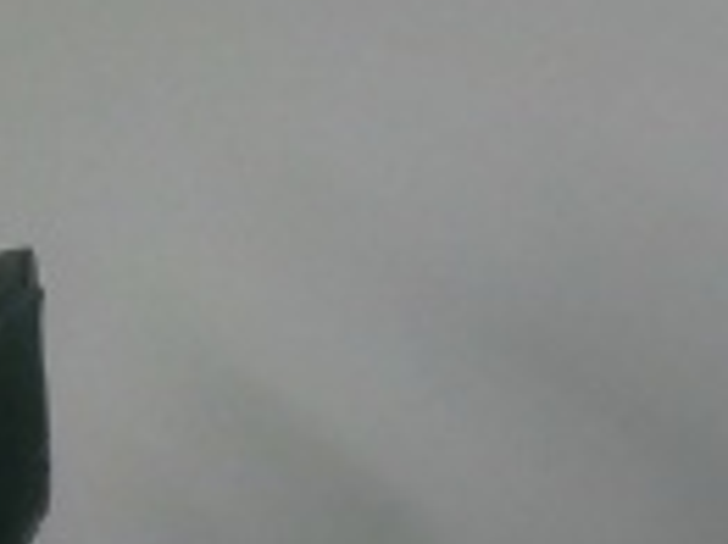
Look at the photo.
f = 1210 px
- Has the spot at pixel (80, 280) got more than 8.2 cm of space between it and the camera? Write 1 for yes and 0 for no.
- 1
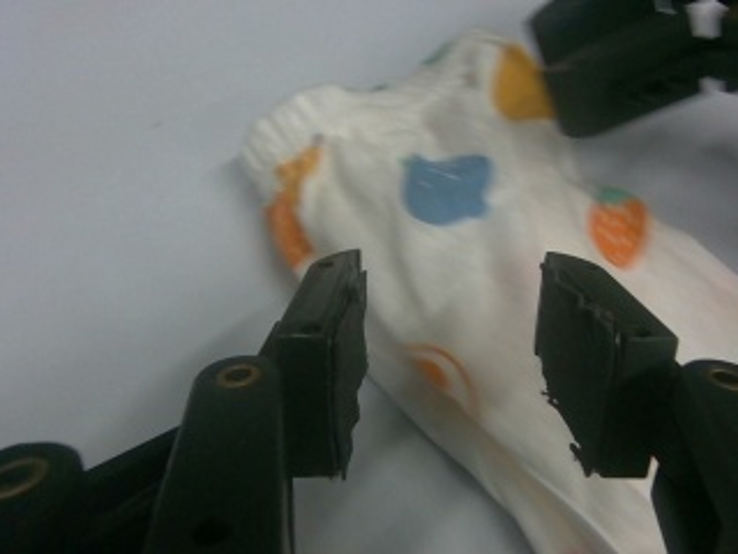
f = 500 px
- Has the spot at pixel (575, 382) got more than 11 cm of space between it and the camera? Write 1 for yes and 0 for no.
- 0
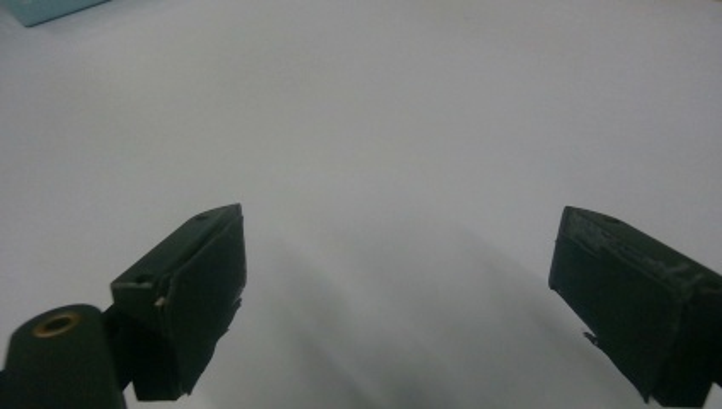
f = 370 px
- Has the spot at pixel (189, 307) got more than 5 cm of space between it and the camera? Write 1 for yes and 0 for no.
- 1
